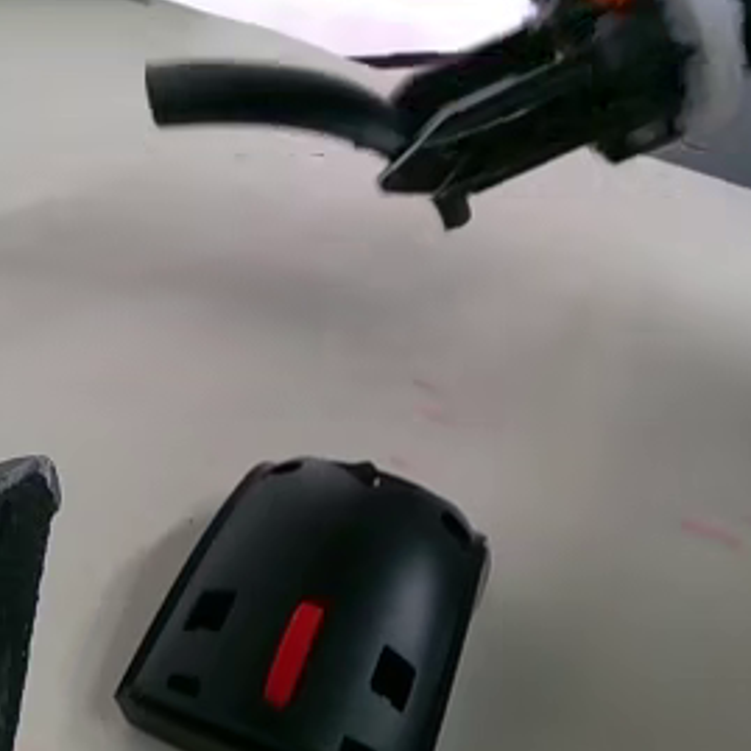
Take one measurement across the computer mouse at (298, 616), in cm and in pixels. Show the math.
True size ≈ 5.6 cm
Opposite edges: (186, 567), (450, 682)
Apparent size = √((450 - 186)² + (682 - 567)²) = 288 px
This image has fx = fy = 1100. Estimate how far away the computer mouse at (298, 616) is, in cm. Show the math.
Distance = focal length × true size / apparent size = 1100 × 5.6 / 288 = 21.4 cm
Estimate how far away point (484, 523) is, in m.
0.29
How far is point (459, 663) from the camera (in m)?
0.24
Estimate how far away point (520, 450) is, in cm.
33.3
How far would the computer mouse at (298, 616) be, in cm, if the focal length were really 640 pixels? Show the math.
Distance = focal length × true size / apparent size = 640 × 5.6 / 288 = 12.4 cm
